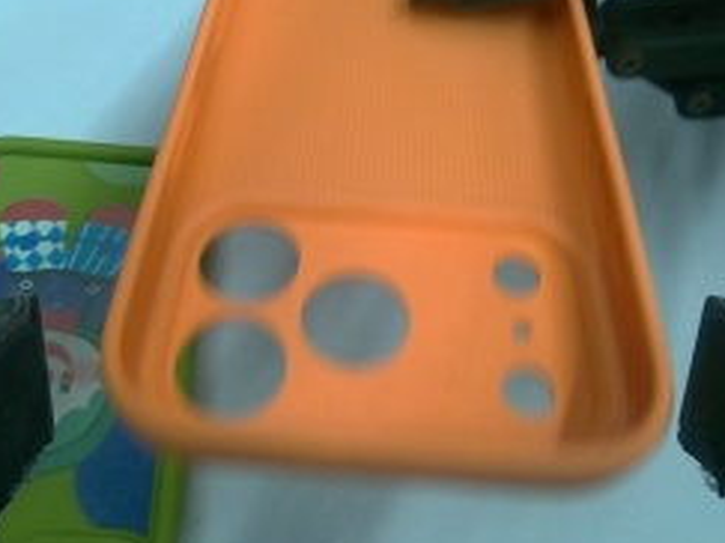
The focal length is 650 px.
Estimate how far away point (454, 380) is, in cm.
9.8
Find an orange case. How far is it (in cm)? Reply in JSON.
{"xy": [392, 132], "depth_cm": 12.0}
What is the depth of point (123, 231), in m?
0.19
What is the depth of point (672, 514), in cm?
18.2
